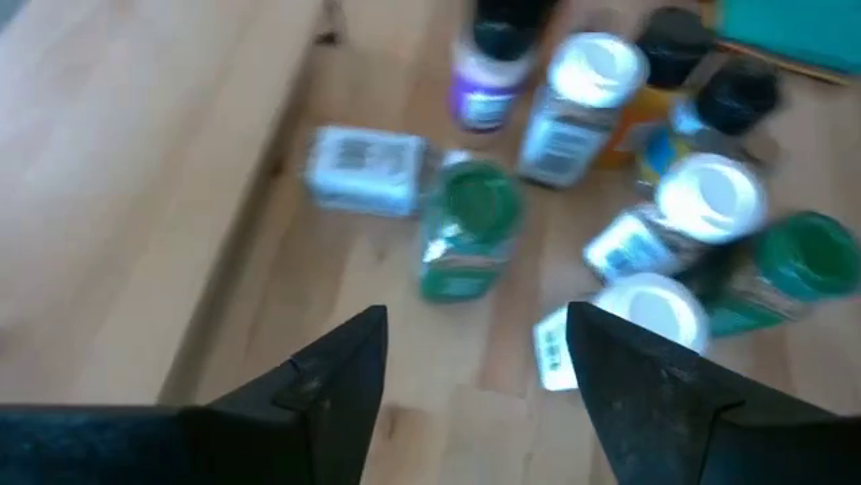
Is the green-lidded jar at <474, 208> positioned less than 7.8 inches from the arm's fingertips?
Yes

